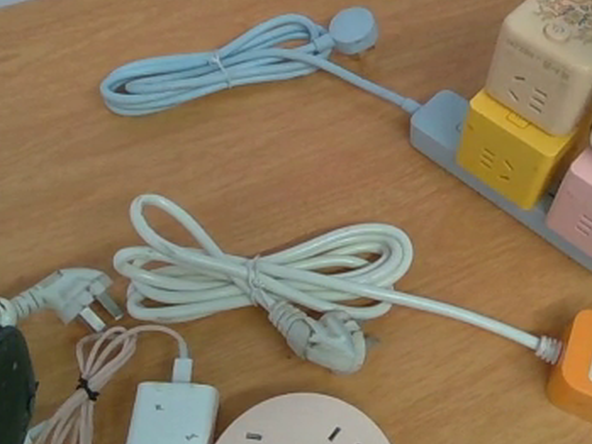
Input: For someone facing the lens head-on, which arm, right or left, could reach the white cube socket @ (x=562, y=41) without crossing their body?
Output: Left
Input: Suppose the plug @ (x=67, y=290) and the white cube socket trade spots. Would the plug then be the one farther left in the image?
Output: No
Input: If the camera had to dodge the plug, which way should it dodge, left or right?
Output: Right
